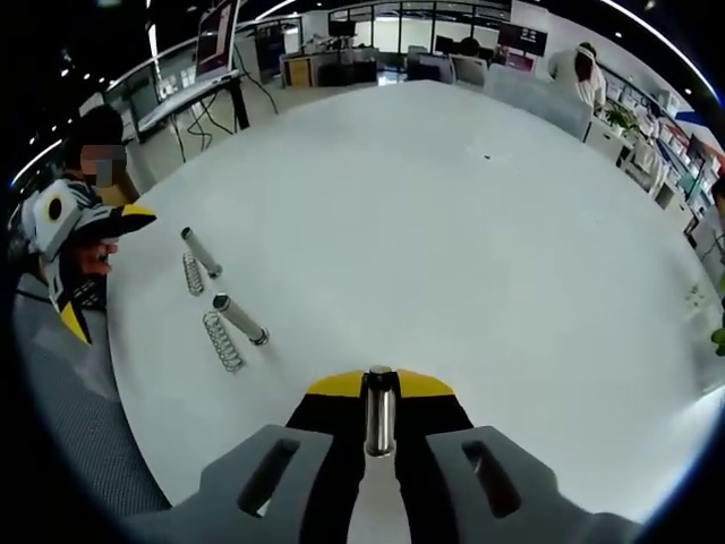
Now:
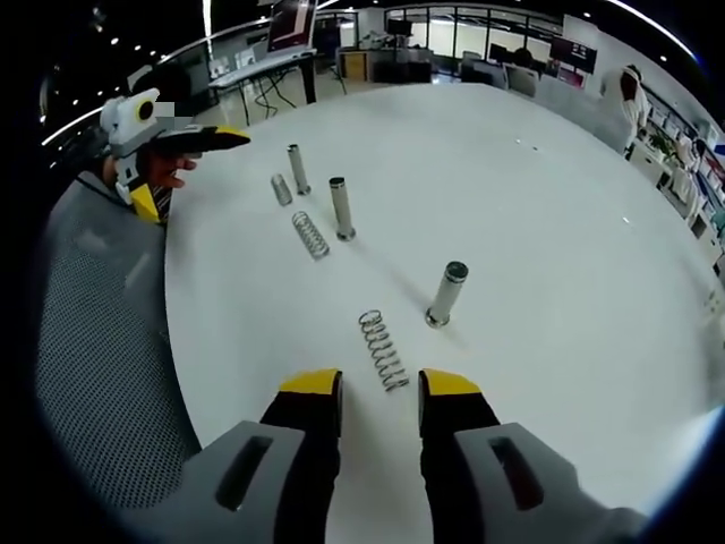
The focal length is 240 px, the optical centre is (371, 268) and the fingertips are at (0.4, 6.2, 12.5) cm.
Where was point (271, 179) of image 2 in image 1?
[182, 258]
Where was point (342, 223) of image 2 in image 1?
[249, 332]
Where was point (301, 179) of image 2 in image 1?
[208, 261]
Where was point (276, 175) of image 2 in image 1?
[187, 253]
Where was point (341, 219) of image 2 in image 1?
[245, 329]
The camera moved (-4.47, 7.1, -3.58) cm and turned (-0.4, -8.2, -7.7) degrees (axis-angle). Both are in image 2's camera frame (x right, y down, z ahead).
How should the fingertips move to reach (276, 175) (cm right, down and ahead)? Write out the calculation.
In image 1: (187, 253)
Lens distortion: large, but it has little effect on this depth
Without the rotation = (187, 253) rotated by (0.4, 8.2, 7.7) degrees = (240, 233)
Parallax in y = 233 - 175 = 58 px
Pixels from centre = 233 - 268 = -35 px
Depth = (focal length · move down - pixels from centre · move ahead) / parallax = (240 · 7.1 - (-35) · (-3.58)) / 58 = (1704 - 125.3) / 58 = 1578.7 / 58 = 27.2 cm
Right of the camera ≈ -12.0 cm
Down from the camera ≈ -11.8 cm
Offset = (right, down, depth) - fingertips = (-12.0, -11.8, 27.2) - (0.4, 6.2, 12.5) = (-12.4, -18.0, 14.7) cm
Between the fingers? no
